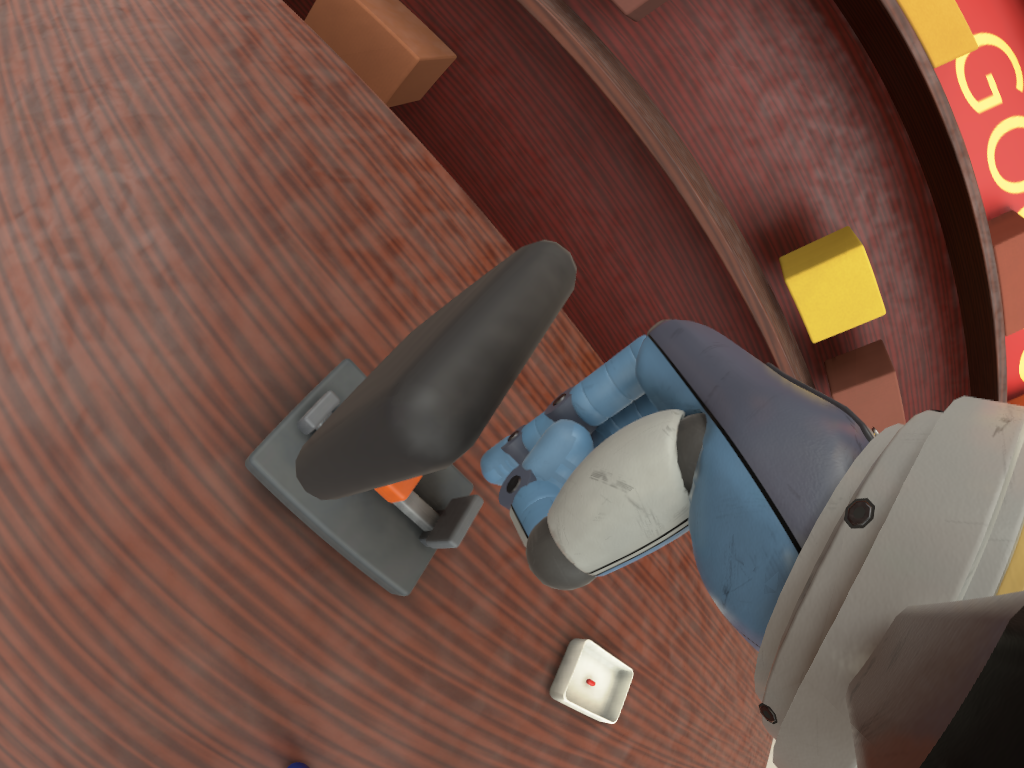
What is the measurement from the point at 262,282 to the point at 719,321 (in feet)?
4.422

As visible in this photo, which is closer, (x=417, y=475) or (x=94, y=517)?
(x=417, y=475)

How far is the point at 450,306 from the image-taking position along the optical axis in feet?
0.697

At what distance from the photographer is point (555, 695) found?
395 millimetres

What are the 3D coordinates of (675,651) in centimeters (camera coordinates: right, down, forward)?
(26.4, 43.2, 58.2)

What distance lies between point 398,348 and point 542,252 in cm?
9.9

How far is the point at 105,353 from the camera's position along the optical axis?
9.10 inches

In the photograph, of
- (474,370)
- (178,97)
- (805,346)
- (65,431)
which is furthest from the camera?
(805,346)

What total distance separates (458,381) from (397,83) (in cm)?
103.5

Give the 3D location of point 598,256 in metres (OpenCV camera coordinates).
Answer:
(0.283, -0.418, 1.376)

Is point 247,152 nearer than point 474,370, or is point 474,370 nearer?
point 474,370

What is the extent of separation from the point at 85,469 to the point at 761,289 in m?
1.204

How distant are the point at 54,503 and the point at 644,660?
694 mm

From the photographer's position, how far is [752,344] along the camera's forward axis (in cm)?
132.4

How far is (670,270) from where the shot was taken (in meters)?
1.298

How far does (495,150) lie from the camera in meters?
1.270

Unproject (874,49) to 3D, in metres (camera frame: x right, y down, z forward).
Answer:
(0.797, -0.735, 0.518)

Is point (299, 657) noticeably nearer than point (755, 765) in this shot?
Yes

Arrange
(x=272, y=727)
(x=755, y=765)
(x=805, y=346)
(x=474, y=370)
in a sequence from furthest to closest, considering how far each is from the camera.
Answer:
(x=805, y=346), (x=755, y=765), (x=272, y=727), (x=474, y=370)

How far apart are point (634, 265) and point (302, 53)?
1135 millimetres

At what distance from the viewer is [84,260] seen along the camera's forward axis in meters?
0.227

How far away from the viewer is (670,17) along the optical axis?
0.806 m

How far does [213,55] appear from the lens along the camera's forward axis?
0.346 meters
